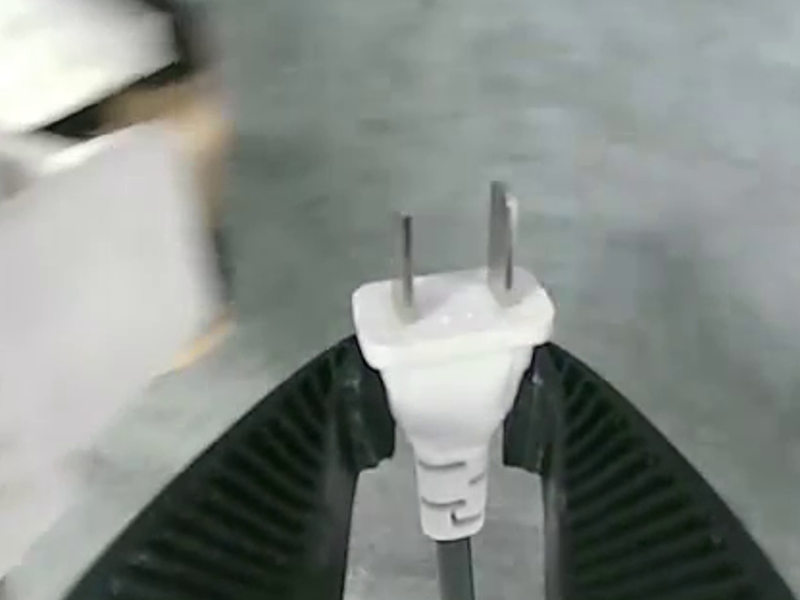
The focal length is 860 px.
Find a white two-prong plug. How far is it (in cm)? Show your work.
Position in the image: (450, 337)
Edge pixels: (386, 393), (548, 337)
Size in the image = sqrt((548 - 386)**2 + (393 - 337)**2) = 171 px
Actual size ~ 2.4 cm
Distance from the camera = focal length * actual size / size in the image = 860 * 2.4 / 171 = 12.1 cm
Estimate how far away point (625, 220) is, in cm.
16.8
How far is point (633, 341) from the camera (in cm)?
17.9
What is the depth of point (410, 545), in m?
0.22
